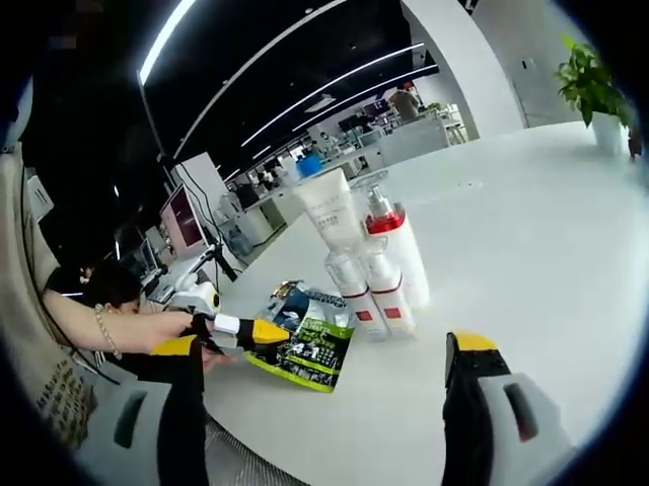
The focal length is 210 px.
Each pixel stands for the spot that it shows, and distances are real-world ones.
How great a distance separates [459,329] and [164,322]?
35.7 centimetres

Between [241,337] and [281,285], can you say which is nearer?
[241,337]

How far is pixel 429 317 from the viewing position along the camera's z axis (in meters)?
0.216

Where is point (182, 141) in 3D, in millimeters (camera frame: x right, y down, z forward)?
(-2699, -1936, 3093)

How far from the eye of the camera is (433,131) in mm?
951

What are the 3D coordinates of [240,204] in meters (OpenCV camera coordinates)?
(-1.459, -0.678, 3.555)

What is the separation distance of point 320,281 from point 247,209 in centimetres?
340.1

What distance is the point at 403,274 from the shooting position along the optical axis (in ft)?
0.677

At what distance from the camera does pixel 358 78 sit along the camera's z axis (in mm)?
3848

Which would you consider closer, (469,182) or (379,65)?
(469,182)

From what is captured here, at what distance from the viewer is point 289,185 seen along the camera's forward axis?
2.982m

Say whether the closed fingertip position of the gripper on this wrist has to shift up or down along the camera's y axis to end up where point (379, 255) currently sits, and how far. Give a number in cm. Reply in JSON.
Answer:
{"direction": "up", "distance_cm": 4.4}

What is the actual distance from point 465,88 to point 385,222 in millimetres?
2620

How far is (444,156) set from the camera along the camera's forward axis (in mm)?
728

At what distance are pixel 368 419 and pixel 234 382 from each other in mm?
219

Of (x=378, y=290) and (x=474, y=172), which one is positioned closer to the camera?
(x=378, y=290)

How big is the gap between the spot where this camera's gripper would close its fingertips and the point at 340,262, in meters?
0.072

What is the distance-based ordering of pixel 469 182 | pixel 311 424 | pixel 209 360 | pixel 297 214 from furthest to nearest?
1. pixel 297 214
2. pixel 469 182
3. pixel 209 360
4. pixel 311 424

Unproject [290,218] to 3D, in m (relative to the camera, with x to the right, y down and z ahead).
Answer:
(-0.491, -0.362, 3.182)

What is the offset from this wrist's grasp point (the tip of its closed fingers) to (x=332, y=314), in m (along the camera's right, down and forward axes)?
(0.001, 0.047, 0.163)

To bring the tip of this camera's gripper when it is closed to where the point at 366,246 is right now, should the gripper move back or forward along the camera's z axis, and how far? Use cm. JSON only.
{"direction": "forward", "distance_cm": 5.5}

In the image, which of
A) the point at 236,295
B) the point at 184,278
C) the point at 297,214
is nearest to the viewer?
the point at 184,278

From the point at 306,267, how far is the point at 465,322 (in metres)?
0.366

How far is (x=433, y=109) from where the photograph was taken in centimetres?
344.1

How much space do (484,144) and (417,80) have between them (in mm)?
4831

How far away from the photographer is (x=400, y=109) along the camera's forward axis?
3.138 m

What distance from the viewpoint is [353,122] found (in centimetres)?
451.2
